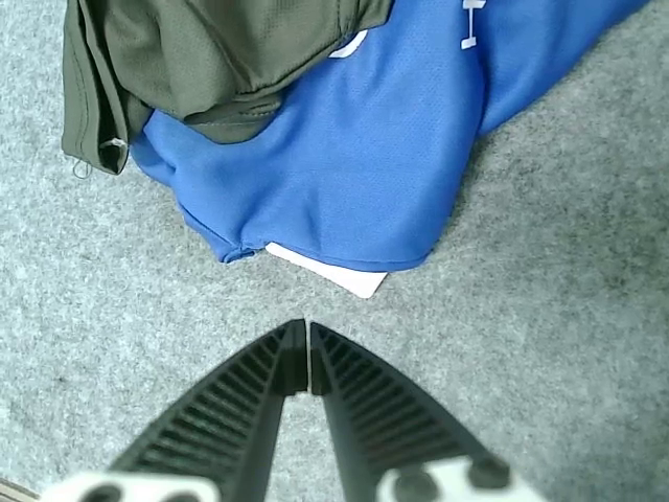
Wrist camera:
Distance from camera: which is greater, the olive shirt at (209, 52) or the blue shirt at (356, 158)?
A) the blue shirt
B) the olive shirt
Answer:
A
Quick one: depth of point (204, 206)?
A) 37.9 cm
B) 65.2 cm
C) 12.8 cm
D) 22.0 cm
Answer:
D
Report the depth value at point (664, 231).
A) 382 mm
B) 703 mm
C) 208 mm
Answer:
C
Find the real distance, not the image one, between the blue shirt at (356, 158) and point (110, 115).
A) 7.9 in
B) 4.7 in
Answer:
B
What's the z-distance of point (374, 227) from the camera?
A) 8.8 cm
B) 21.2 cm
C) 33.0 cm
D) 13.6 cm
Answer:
B
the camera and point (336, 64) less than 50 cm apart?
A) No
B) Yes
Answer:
B
